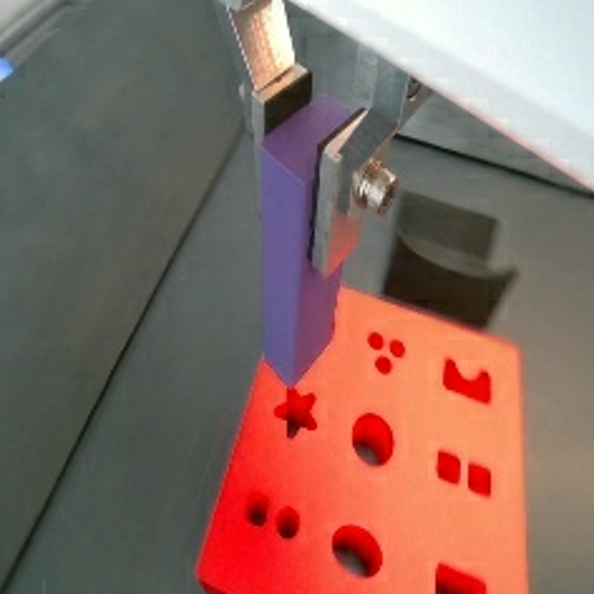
Query: Which is farther from the spot the photo was taken from, the slim violet rectangular bar at (298, 255) or the surface at (134, 429)? Return JSON.
Result: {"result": "surface at (134, 429)"}
Query: Tell me how far into the scene the surface at (524, 235) sits, measured from the camera. I need it in inches. Return JSON.
Result: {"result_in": 20.6}
Query: Distance from the surface at (524, 235) to the slim violet rectangular bar at (298, 255) in inches? Return JSON.
Result: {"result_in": 19.2}
Query: How far away does the surface at (431, 434) sit from the point where this was shot in inches? Return JSON.
Result: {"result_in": 13.2}
Query: For this image, determine the depth of the surface at (8, 590). I need it in inches. Return JSON.
Result: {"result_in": 11.9}
Query: How far is the surface at (112, 26) from where the picture was taken in inches? Return JSON.
Result: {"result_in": 15.8}
